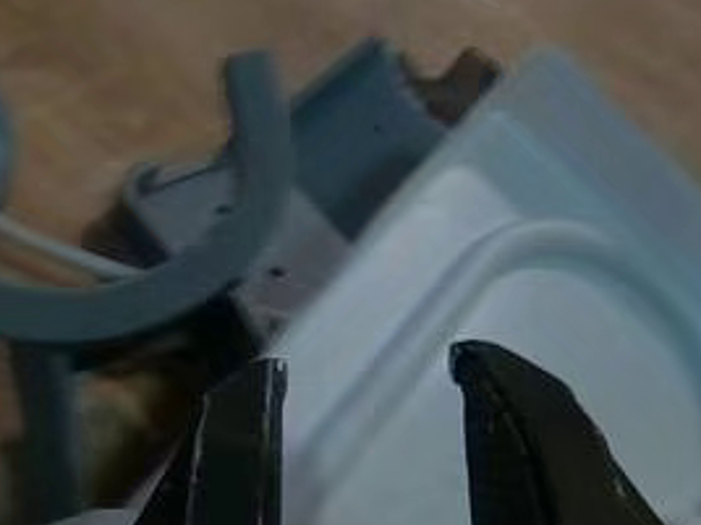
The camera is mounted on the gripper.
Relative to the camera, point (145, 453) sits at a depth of 18.1 centimeters.
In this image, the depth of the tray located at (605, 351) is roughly 18.4 centimeters.
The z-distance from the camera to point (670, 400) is 18.8 centimeters.
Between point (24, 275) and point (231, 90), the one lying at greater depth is point (24, 275).
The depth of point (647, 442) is 18.2 centimeters.
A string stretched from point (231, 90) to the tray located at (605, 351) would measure 7.8 centimeters.
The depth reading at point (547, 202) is 18.7 centimeters.
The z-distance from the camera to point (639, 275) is 19.0 centimeters.
